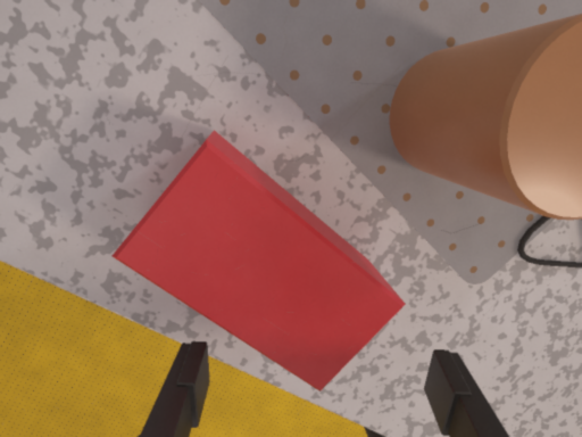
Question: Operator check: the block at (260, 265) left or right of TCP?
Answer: Left.

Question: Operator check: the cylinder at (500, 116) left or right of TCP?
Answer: Right.

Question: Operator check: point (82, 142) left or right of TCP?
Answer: Left.

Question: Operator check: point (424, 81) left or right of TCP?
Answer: Right.

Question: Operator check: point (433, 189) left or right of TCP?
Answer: Right.

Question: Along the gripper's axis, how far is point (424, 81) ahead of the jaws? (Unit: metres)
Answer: 0.027 m.

